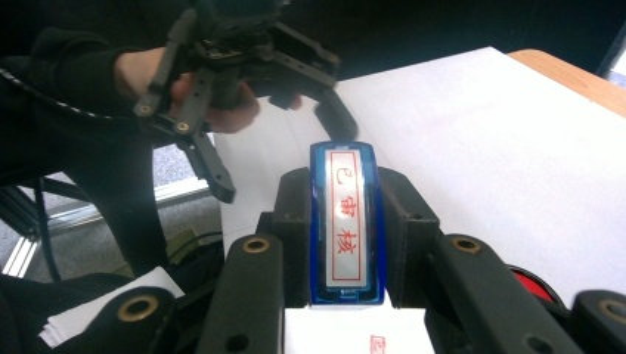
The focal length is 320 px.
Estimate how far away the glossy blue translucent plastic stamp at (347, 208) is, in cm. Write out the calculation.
Real span ≈ 4.5 cm
Endpoints: (347, 143), (347, 304)
Apparent span = 304 - 143 = 161 px
Distance from the camera = focal length * real span / apparent span = 320 * 4.5 / 161 = 8.9 cm
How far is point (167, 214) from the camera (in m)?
1.289
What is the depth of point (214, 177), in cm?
18.8
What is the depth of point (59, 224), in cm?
130.7
